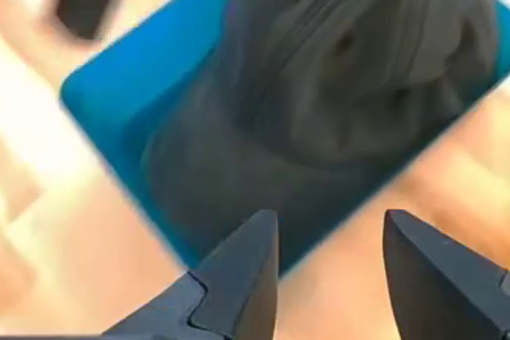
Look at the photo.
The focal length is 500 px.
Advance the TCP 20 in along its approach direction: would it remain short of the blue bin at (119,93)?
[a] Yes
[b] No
b
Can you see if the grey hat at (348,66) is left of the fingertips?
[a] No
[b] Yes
a
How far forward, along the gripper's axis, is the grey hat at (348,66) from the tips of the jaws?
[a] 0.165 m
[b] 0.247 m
a
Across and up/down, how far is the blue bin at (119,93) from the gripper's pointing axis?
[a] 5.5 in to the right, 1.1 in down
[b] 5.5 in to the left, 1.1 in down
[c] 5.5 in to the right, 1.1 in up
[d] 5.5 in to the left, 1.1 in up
b
